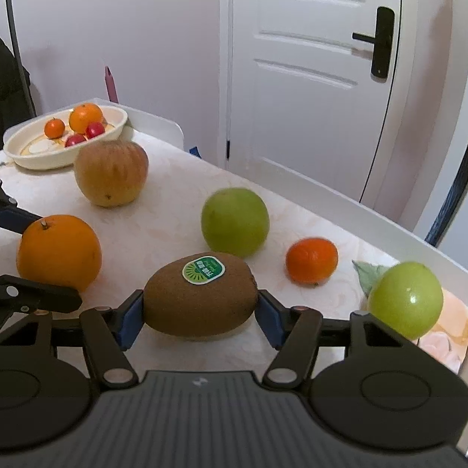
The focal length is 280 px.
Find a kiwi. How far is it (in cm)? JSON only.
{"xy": [199, 294], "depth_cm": 12.0}
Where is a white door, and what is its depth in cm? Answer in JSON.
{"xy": [308, 84], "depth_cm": 96.7}
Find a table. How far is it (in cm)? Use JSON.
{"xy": [165, 193], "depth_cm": 28.6}
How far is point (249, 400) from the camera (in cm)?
4.9
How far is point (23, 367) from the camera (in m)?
0.05
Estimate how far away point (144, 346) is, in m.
0.16
